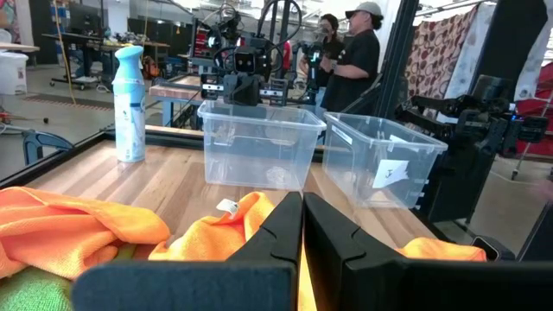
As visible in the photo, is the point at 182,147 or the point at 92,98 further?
the point at 92,98

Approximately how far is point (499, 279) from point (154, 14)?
18.104 ft

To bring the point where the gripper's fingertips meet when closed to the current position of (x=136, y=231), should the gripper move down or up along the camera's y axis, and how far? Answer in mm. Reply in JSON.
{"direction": "down", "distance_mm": 73}

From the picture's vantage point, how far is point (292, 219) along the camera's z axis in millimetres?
79

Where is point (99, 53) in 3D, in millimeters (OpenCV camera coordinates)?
(-3062, -1799, 4750)

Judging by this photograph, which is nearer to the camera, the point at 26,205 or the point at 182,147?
the point at 26,205

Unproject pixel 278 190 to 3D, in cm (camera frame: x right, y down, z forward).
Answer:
(0.1, 6.9, 59.5)

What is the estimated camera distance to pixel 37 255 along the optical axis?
0.871 feet

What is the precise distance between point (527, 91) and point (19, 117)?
5158mm

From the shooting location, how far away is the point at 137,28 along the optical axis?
4.662m

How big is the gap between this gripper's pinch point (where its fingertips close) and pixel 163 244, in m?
0.304

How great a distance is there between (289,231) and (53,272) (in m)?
0.304

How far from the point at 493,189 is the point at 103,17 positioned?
6.168m

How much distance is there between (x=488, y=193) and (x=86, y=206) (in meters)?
4.023

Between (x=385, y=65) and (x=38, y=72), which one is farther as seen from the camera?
(x=38, y=72)

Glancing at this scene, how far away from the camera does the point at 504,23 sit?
6.370ft

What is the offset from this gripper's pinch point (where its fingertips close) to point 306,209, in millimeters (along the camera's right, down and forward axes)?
(-1, -3, -20)

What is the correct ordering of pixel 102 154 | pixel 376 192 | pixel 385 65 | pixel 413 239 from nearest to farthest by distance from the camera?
pixel 413 239 < pixel 376 192 < pixel 102 154 < pixel 385 65

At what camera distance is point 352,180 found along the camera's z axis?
565 millimetres

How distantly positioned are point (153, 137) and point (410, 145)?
62.9 centimetres

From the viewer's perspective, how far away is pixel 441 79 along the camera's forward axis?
116.31 inches

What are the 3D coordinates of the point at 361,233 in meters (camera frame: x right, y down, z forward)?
(0.021, 0.019, 0.072)

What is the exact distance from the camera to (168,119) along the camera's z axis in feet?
5.814

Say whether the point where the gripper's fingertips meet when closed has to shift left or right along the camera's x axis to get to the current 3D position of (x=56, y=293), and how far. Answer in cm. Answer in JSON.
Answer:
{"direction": "left", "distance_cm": 20.6}

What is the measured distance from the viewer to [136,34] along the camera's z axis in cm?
466.2

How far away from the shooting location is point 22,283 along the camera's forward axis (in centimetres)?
25.5

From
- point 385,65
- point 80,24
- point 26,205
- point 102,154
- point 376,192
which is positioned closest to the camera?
point 26,205
